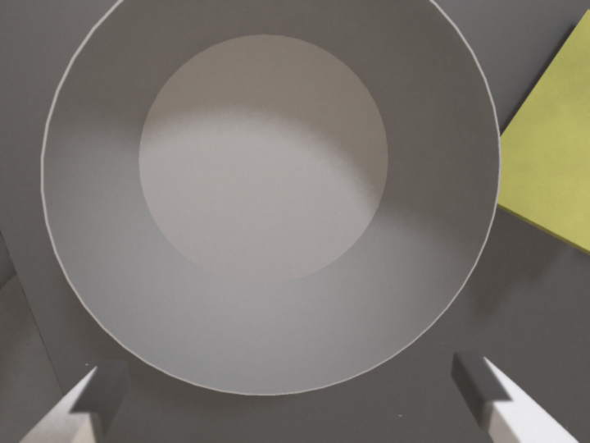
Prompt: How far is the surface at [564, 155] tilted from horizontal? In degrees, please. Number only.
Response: 57

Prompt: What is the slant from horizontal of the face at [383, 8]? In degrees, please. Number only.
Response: 80

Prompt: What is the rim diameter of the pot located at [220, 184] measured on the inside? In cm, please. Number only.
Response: 22.6

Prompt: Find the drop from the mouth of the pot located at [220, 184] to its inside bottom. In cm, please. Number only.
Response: 9.2

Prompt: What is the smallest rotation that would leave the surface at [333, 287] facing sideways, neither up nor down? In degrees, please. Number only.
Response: 24

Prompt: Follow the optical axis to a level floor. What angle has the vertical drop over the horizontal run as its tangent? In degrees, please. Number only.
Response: 70

